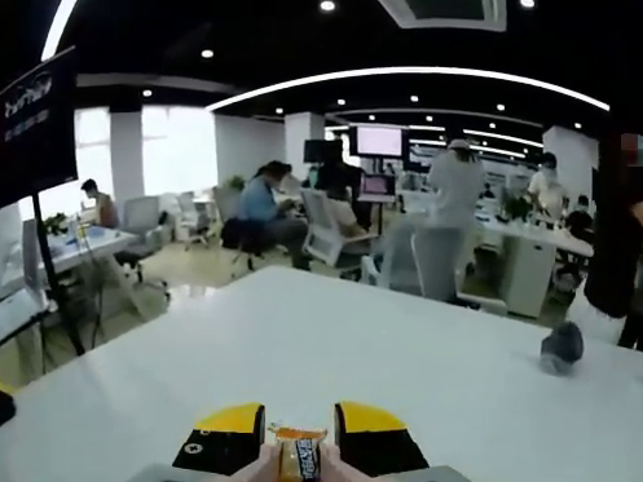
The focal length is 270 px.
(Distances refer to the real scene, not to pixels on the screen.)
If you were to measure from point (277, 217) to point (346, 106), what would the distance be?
168.68 inches

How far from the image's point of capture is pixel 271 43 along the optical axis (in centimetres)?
287.0

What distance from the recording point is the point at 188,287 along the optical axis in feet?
8.495

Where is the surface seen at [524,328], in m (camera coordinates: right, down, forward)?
(0.590, 0.225, 0.597)

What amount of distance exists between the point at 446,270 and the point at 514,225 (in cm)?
176.9

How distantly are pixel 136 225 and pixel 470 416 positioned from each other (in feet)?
9.734

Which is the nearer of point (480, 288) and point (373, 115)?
point (480, 288)

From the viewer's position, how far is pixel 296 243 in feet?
7.967

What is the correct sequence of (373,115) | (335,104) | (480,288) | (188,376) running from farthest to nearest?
(373,115), (335,104), (480,288), (188,376)

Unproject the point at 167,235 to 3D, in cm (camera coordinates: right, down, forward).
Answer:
(-264.2, -15.6, 421.1)

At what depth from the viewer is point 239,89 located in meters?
4.249

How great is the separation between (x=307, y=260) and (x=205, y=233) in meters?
2.493

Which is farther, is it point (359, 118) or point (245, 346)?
point (359, 118)

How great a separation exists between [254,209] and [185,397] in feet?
6.863

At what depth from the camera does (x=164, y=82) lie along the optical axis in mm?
3218

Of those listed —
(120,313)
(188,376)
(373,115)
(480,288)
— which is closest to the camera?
(188,376)

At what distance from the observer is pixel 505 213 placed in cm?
242.1

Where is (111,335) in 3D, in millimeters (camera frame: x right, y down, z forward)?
(-1724, 724, 1668)

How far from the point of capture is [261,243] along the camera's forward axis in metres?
2.326

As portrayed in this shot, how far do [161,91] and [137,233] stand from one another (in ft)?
10.622

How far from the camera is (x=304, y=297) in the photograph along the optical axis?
799 millimetres

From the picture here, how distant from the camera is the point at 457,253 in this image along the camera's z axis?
4.141ft

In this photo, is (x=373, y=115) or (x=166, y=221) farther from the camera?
(x=373, y=115)
